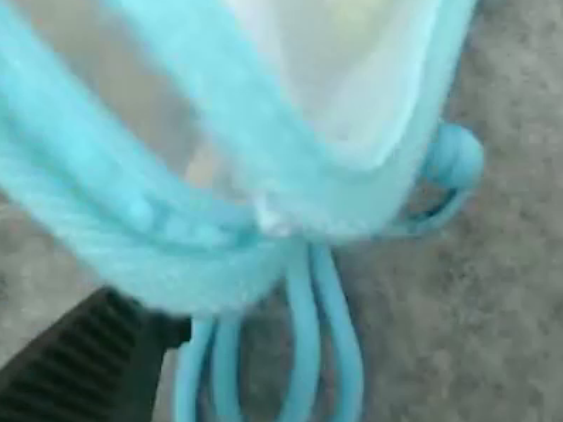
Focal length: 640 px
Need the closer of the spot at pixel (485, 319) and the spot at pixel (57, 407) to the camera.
The spot at pixel (57, 407)
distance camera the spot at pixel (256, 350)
Roughly 162 mm
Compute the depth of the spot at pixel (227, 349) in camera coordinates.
Roughly 158 mm
